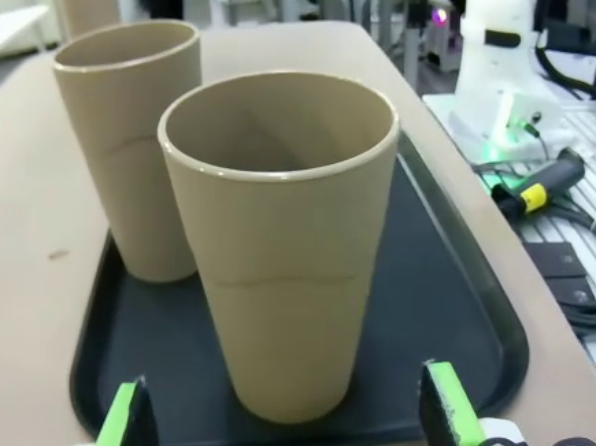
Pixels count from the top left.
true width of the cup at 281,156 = 0.072 m
